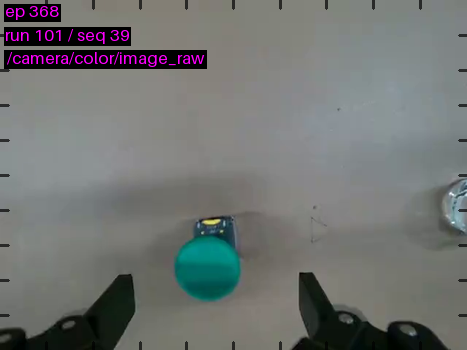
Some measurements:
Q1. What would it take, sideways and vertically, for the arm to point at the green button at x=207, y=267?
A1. The offset is 0.7 centimetres to the left and 0.0 centimetres up.

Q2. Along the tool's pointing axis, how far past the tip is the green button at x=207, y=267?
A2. 0.9 centimetres forward.

